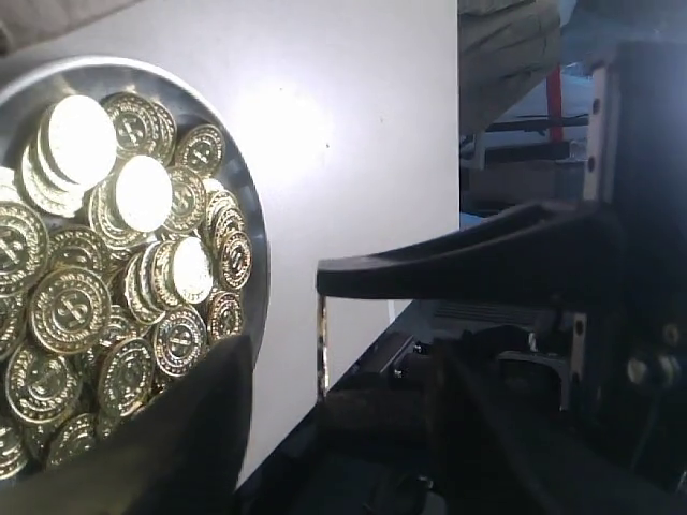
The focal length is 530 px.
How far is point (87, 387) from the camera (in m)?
0.220
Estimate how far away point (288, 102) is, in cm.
37.6
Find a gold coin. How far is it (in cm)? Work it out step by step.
Pixel: (70, 310)
Endpoints: (58, 353), (82, 268)
Span in pixels = sqrt((82 - 58)^2 + (353 - 268)^2) = 88 px
True span: about 3.4 cm
Depth = focal length * true span / span in pixels = 530 * 3.4 / 88 = 20.5 cm
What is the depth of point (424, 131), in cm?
69.8
